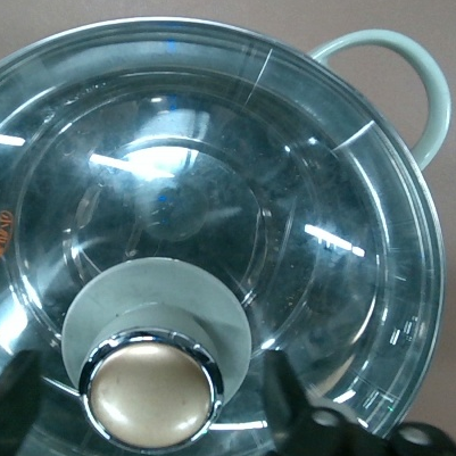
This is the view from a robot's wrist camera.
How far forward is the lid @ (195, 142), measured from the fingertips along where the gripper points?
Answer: 11 mm more.
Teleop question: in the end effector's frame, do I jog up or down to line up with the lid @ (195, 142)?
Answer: It's up in the gripper's frame.
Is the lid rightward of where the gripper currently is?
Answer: Yes
